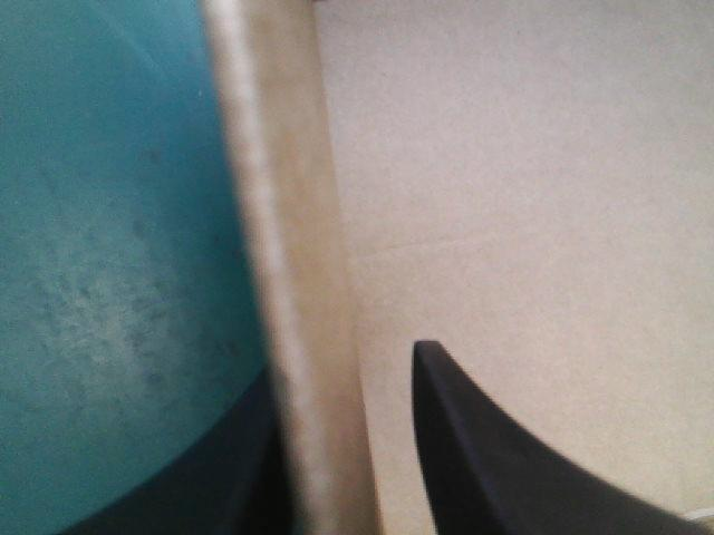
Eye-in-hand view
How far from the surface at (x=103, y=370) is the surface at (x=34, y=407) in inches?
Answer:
about 0.9 in
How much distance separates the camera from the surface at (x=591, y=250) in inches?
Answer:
about 6.3 in
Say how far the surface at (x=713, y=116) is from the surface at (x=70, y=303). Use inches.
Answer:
about 7.2 in
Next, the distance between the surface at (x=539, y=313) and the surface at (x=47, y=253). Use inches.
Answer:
about 5.4 in
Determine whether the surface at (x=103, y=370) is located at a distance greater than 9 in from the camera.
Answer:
no
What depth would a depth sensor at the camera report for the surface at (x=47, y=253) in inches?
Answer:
about 5.8 in
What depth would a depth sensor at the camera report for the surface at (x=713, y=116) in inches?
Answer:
about 6.0 in
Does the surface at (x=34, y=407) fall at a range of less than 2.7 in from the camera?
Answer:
no
